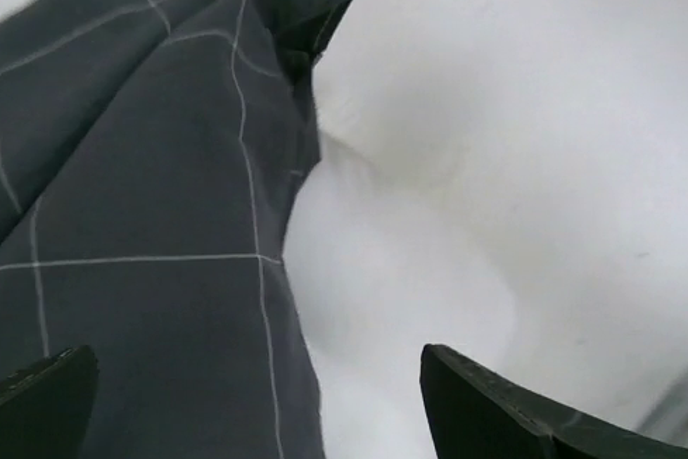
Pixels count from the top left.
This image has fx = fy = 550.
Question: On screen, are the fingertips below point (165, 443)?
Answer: Nope

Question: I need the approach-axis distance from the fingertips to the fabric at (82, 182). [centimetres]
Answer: About 9.7 centimetres

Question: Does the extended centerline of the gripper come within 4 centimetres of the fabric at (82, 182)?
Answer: Nope

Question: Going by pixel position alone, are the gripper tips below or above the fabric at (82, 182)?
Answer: Below

